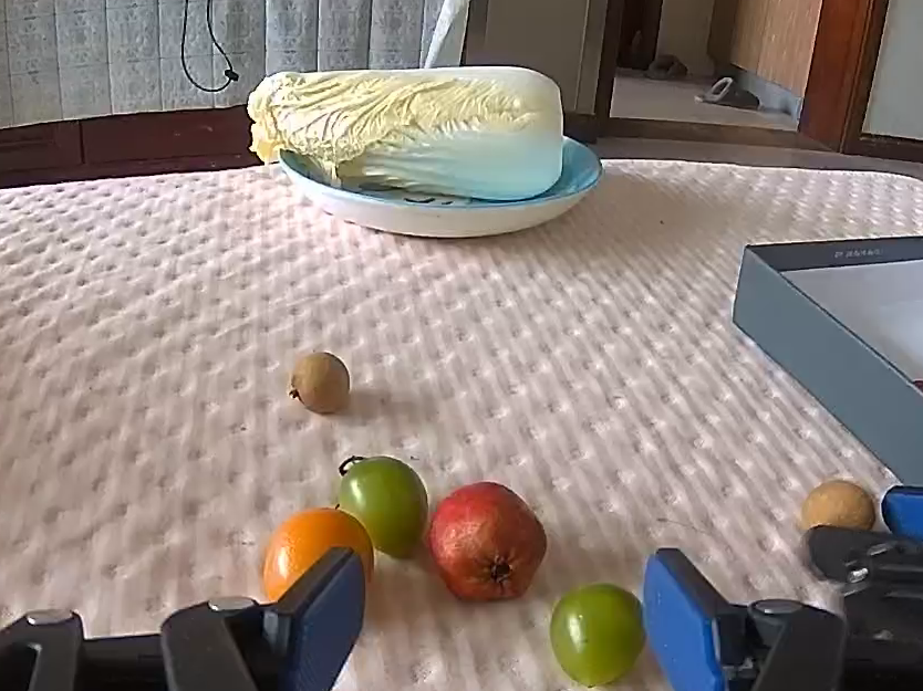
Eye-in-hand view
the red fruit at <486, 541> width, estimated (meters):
0.034
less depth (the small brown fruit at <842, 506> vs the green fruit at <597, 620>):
green fruit
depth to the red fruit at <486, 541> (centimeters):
23.0
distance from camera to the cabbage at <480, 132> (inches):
18.5
